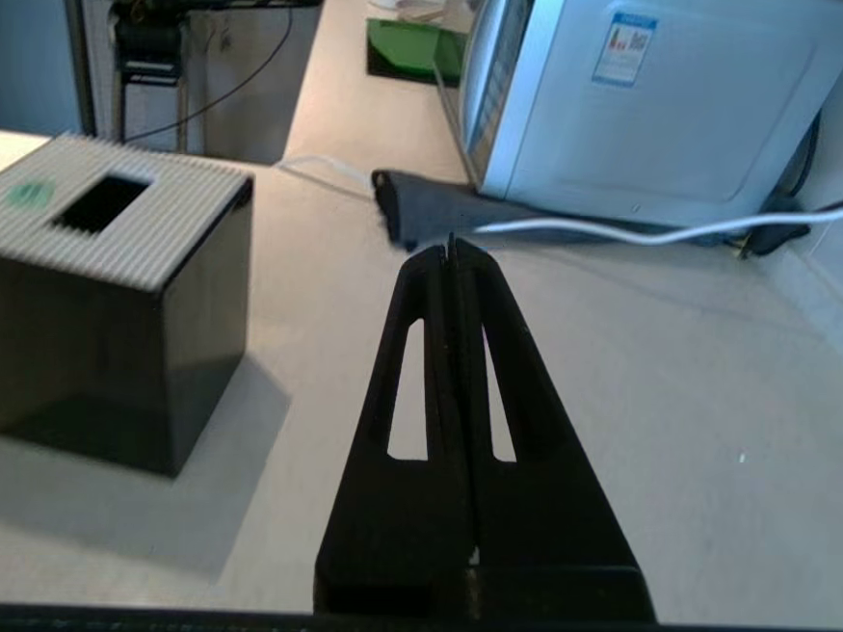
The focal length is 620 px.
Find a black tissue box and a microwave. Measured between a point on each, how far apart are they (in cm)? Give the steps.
Black tissue box: at (84, 259), depth ≈ 30.0 cm
Microwave: at (641, 65), depth ≈ 60.9 cm
Gap in the image plane ≈ 44.3 cm
Depth gap = 60.9 − 30.0 = 30.9 cm
Straight-line distance = √(gap in the image plane² + depth gap²) = √(44.3² + 30.9²) = 54.0 cm
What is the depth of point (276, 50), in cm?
158.8
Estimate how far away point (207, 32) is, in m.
1.531
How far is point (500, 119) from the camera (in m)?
0.635
